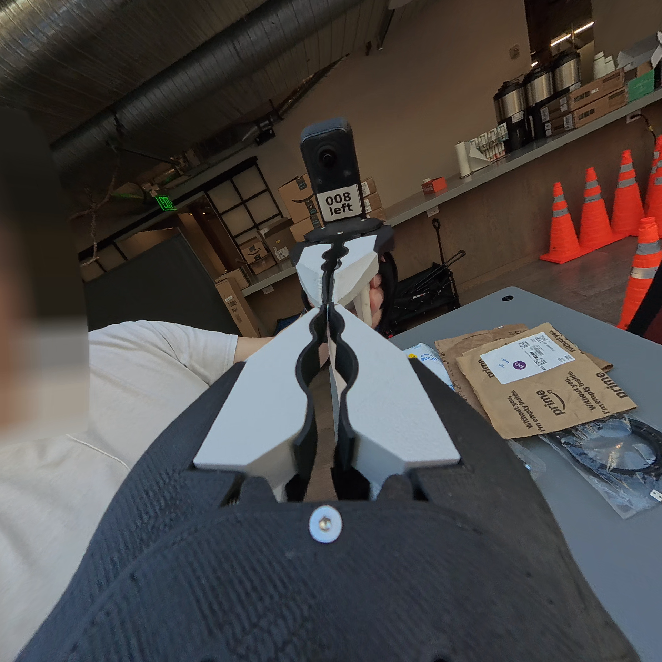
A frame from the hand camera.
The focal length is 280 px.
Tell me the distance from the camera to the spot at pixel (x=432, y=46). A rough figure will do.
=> Around 3.8 meters
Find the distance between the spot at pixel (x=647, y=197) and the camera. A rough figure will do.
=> Around 2.4 meters
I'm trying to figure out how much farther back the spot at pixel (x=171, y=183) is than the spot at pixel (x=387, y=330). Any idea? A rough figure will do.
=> Around 1.6 meters
